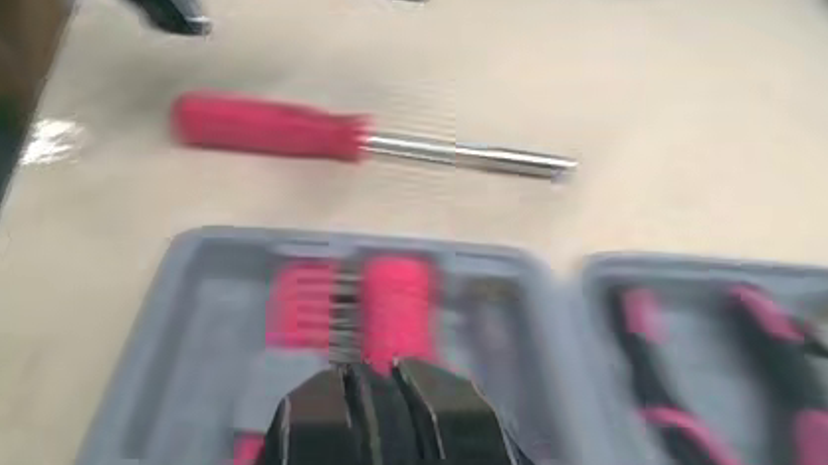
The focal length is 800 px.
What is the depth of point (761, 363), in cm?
23.8
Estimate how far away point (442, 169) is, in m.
0.349
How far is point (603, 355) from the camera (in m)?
0.238
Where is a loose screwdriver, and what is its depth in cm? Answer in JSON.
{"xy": [288, 131], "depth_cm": 34.4}
